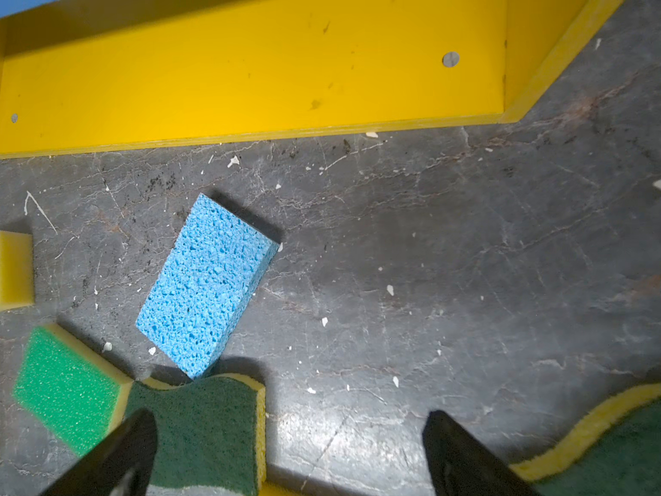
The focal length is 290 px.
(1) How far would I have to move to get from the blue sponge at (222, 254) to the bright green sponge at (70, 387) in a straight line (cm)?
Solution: 17.9 centimeters
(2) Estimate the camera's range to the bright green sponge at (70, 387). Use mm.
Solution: 254 millimeters
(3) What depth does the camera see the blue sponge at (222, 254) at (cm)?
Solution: 22.6 centimeters
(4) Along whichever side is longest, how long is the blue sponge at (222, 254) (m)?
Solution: 0.119 meters
